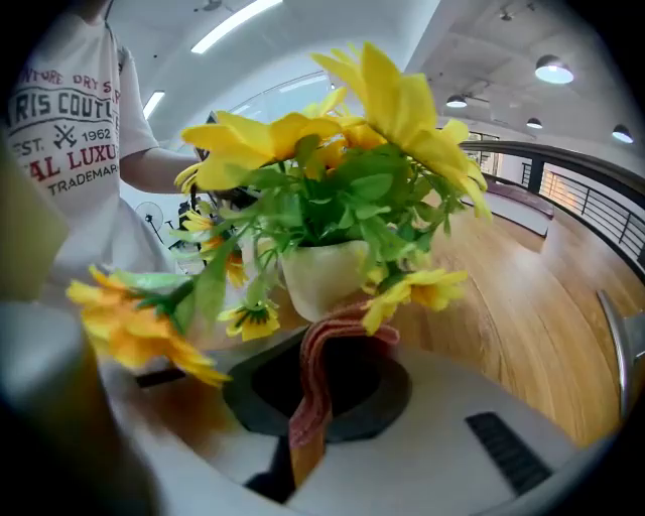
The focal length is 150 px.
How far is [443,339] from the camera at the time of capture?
0.098 metres

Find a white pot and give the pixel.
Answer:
(323,277)

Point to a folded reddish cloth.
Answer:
(320, 374)

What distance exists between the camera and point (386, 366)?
0.055 meters

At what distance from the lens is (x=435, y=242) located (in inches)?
7.89

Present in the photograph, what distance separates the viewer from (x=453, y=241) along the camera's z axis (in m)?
0.192
